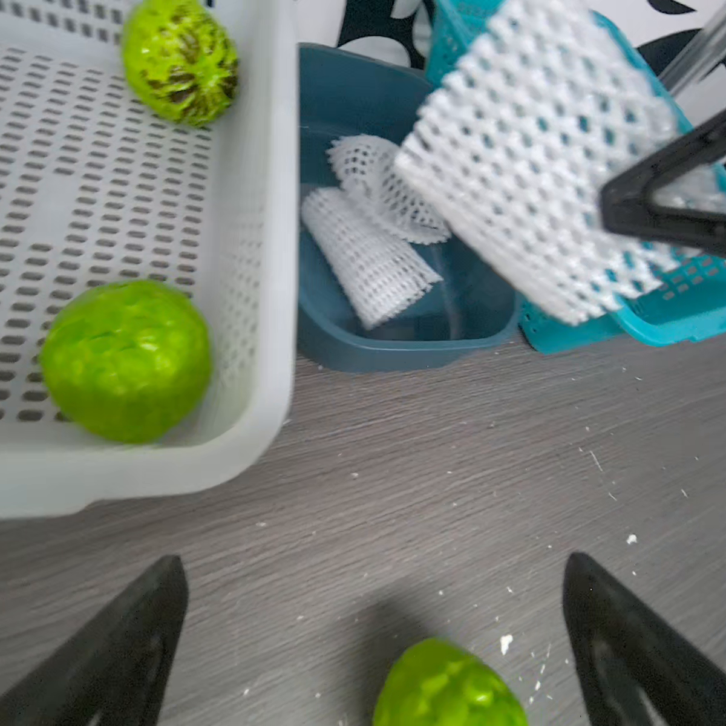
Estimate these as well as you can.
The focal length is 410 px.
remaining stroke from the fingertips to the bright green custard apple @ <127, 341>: 93 mm
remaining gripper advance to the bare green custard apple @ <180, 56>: 249 mm
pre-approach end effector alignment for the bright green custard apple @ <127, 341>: 100 mm to the left; 14 mm up
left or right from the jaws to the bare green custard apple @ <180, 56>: left
